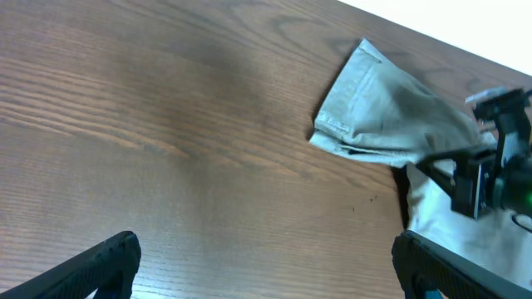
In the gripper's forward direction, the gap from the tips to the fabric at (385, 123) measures 38 cm.
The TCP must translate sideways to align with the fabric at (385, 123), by 21 cm to the right.
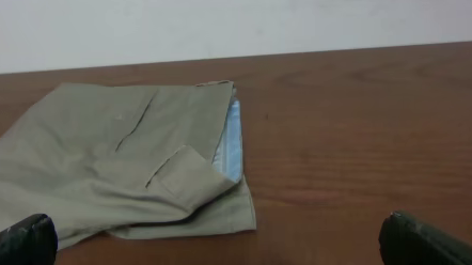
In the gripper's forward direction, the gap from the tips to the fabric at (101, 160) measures 22 cm.
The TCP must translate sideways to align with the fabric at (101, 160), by 12 cm to the left.
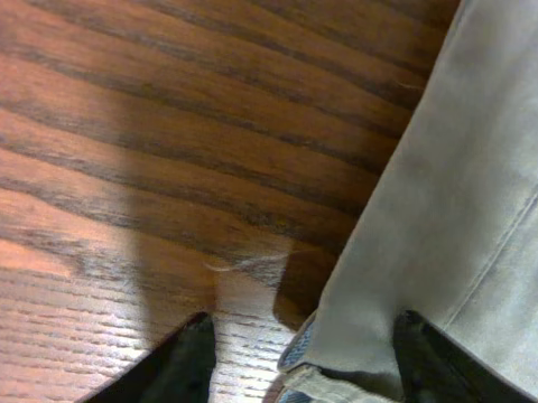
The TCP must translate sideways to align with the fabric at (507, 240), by 6 cm to the right.
